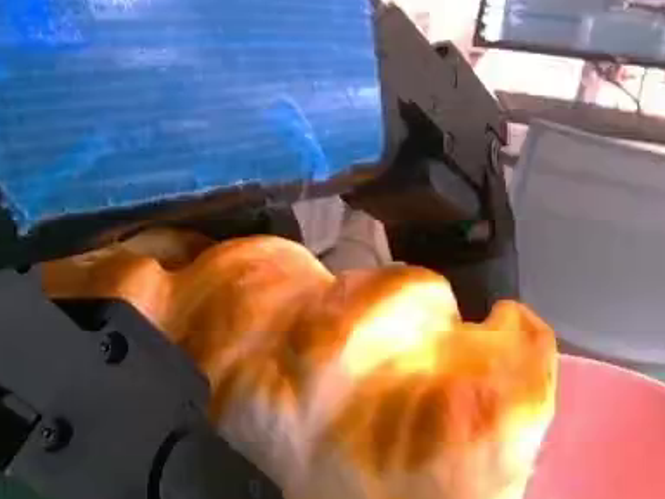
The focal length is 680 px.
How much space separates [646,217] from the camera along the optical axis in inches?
40.15

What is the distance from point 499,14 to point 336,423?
3.555 feet

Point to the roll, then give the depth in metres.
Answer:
(354, 416), 0.107 metres

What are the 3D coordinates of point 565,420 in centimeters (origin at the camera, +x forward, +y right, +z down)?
(38.4, 13.6, 10.0)

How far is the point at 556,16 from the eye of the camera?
109.4cm

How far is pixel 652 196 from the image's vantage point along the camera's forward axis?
100.4 cm

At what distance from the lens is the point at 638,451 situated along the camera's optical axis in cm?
36.6

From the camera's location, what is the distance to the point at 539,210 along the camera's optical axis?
3.494 feet

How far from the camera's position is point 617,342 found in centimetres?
114.5

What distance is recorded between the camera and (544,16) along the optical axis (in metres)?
1.09

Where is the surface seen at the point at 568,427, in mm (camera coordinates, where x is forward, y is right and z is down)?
(383, 138, 104)

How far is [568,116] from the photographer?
3.555 feet
